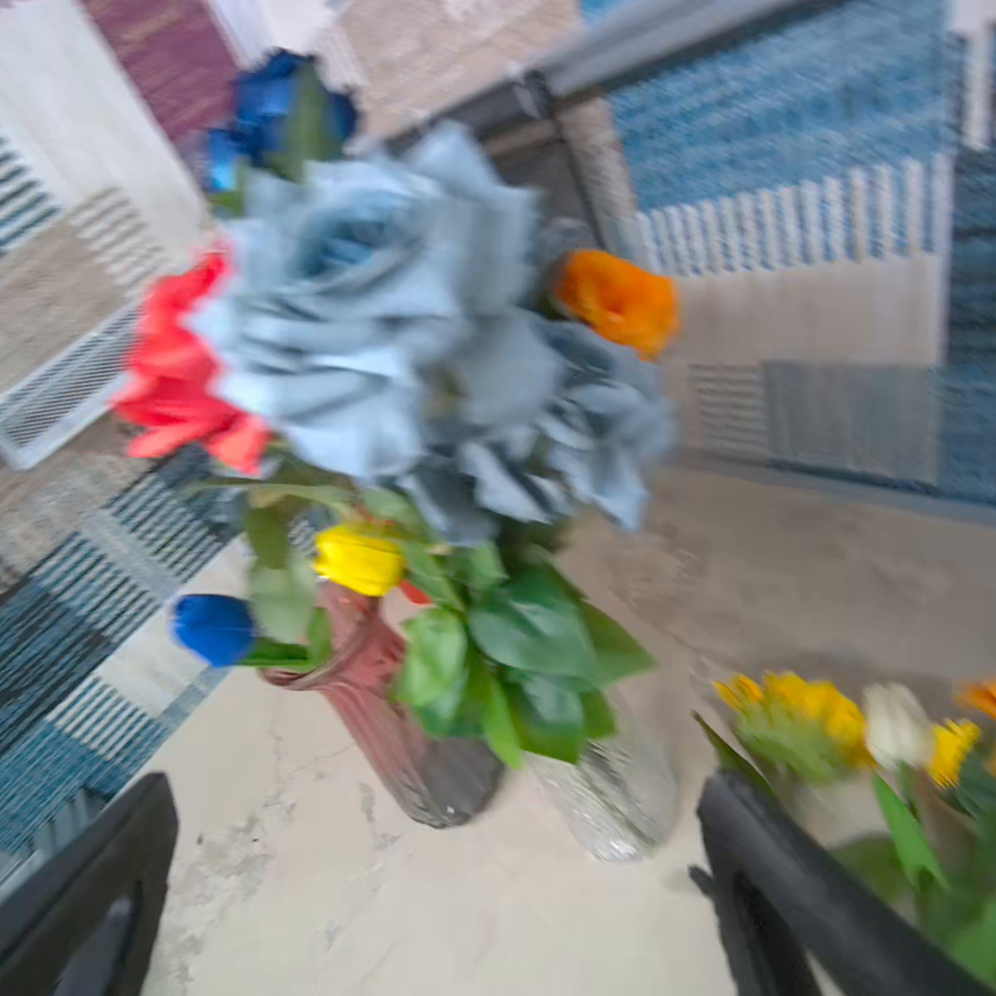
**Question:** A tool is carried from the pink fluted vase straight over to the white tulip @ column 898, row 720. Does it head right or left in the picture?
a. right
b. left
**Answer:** a. right

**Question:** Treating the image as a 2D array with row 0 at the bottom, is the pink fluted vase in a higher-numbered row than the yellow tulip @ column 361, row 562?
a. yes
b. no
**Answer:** b. no

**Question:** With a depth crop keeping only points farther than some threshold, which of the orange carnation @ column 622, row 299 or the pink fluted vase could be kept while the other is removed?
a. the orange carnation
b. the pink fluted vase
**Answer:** b. the pink fluted vase

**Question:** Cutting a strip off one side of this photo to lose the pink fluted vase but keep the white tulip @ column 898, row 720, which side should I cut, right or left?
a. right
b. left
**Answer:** b. left

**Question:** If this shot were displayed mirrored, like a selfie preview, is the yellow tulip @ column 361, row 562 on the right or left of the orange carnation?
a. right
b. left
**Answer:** a. right

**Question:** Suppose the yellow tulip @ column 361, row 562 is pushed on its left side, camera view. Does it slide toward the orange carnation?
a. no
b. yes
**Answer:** b. yes

